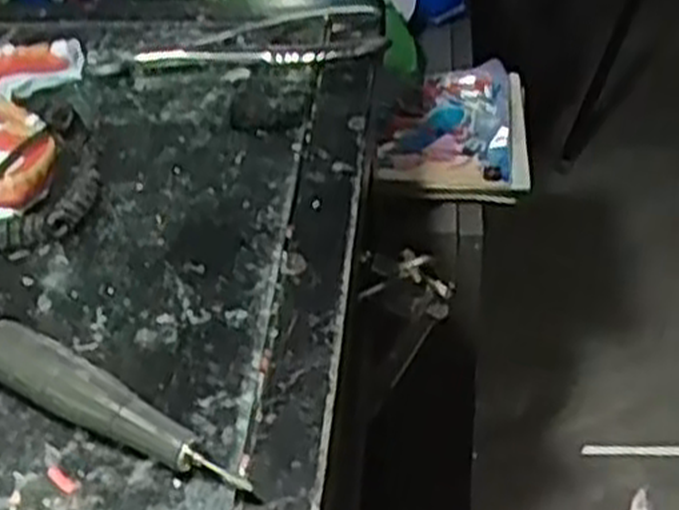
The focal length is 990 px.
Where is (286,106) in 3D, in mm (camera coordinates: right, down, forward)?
(-31, -88, 584)

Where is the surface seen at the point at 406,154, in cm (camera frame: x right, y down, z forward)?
(5.2, -7.8, 76.5)

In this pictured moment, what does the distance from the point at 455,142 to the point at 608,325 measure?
0.712 m

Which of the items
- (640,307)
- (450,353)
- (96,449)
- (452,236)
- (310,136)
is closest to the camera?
(96,449)

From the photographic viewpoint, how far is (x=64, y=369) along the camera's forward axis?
0.417 m

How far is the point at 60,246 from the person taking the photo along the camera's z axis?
508 millimetres

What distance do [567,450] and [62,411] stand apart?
997 millimetres

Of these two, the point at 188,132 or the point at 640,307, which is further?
the point at 640,307

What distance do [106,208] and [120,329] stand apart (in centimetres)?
8.6

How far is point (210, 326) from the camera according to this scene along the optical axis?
46.5cm

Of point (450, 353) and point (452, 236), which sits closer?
point (452, 236)

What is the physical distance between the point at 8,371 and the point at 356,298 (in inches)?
9.54

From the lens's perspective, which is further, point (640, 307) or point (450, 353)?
point (640, 307)

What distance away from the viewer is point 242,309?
1.549 feet

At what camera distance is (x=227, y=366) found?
0.446 metres

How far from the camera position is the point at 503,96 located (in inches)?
31.61

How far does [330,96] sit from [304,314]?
0.592 ft

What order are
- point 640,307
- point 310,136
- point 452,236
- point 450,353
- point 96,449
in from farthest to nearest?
point 640,307 → point 450,353 → point 452,236 → point 310,136 → point 96,449

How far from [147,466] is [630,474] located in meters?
0.988

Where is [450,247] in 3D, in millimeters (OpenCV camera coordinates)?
(84, -6, 750)

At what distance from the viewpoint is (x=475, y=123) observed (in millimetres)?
790

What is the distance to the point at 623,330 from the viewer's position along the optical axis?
1.393m

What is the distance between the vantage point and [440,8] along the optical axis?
92.6 cm
